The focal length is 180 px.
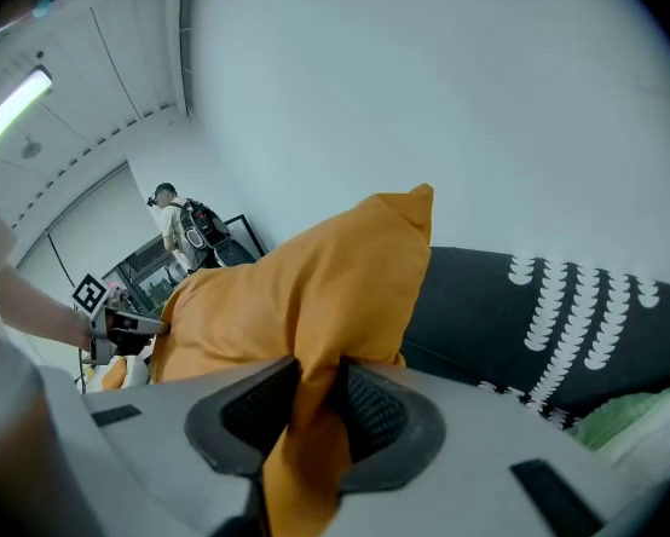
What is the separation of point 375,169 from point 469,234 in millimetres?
281

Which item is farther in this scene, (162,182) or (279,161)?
(162,182)

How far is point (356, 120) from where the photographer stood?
0.39m

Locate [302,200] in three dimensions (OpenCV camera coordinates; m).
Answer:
(-0.152, -0.330, 0.842)

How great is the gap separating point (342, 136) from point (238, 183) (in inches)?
59.92

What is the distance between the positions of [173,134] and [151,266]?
5.586 feet

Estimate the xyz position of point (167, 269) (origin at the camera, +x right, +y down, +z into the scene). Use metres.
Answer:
(-2.179, 0.018, 1.858)

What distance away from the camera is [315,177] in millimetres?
667

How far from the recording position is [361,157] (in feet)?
1.51

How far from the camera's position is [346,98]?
36.5 centimetres

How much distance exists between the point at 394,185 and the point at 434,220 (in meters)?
0.13

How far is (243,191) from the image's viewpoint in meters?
1.59

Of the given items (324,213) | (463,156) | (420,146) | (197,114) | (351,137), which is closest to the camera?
(463,156)

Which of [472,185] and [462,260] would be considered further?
[462,260]

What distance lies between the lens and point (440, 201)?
0.36 metres

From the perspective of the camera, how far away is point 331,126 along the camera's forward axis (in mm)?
458

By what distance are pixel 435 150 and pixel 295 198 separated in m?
0.72

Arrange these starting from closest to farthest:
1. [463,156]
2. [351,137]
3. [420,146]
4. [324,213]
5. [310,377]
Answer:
1. [310,377]
2. [463,156]
3. [420,146]
4. [351,137]
5. [324,213]

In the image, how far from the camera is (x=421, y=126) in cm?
29.6

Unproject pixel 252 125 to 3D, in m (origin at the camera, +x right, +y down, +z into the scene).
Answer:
(-0.435, -0.773, 0.773)

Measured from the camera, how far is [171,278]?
6.236 feet

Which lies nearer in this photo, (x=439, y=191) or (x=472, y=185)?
(x=472, y=185)

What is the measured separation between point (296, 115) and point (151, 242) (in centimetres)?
247.3
